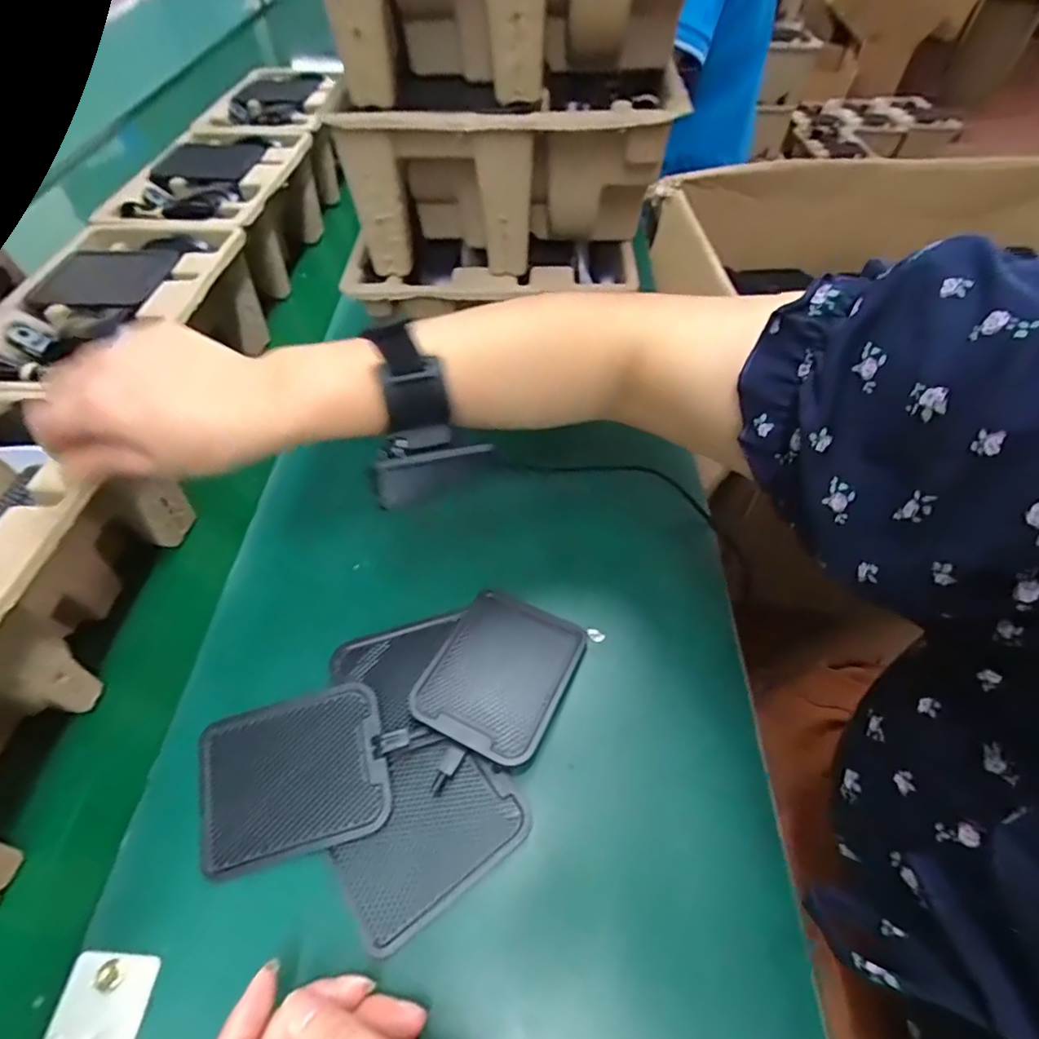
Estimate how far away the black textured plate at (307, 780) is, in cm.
30.8
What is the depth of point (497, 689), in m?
0.34
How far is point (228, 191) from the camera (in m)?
0.57
